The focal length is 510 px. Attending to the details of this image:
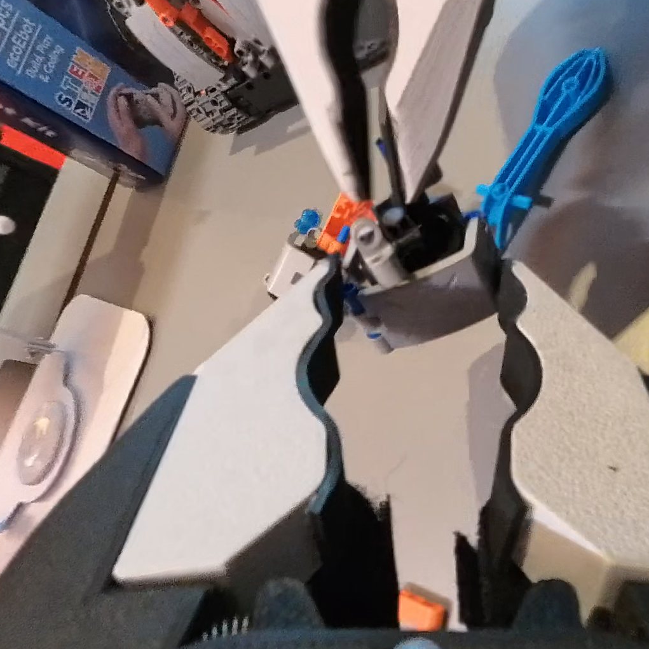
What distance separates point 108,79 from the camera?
0.42 meters

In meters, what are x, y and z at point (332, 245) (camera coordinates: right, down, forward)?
(0.007, -0.038, 0.242)

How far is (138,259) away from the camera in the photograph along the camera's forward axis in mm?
446

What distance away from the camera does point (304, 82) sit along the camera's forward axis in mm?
125

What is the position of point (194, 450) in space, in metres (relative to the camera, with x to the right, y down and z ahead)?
(-0.018, 0.019, 0.083)

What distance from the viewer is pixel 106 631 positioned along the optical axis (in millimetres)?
62

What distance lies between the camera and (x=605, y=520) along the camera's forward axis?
0.202 ft

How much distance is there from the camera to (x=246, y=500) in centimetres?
7.4

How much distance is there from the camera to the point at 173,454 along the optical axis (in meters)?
0.08

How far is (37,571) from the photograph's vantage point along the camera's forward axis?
70 millimetres

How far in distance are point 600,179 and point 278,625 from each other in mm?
191

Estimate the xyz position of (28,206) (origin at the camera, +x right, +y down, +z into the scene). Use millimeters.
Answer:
(-729, -306, 1490)

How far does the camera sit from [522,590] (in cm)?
15.9
